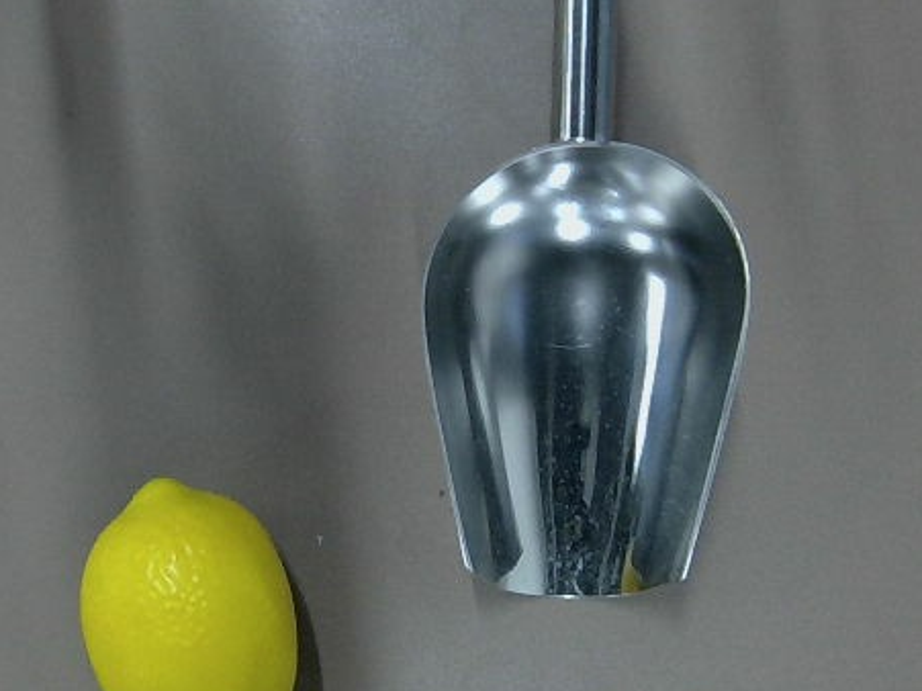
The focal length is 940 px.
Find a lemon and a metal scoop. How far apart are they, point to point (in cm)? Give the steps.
Lemon: at (185, 600), depth ≈ 27.6 cm
Metal scoop: at (585, 285), depth ≈ 28.4 cm
Difference across the image ≈ 15.1 cm
Depth difference = 28.4 - 27.6 = 0.8 cm
Distance = sqrt(difference across the image^2 + depth difference^2) = sqrt(15.1^2 + 0.8^2) = 15.1 cm
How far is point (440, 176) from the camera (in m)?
0.33
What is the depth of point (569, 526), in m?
0.30
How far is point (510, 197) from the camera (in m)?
0.28
